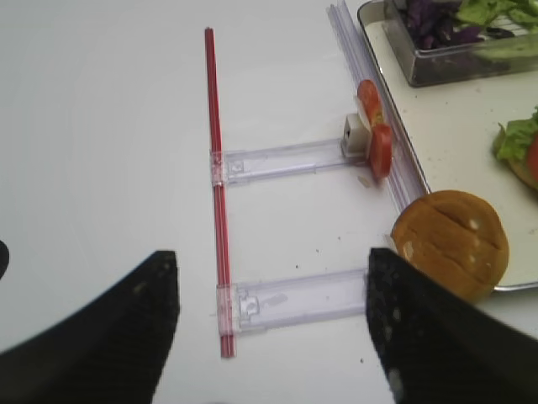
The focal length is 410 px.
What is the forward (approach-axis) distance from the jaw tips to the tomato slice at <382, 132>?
237 millimetres.

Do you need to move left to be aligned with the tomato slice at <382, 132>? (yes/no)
No.

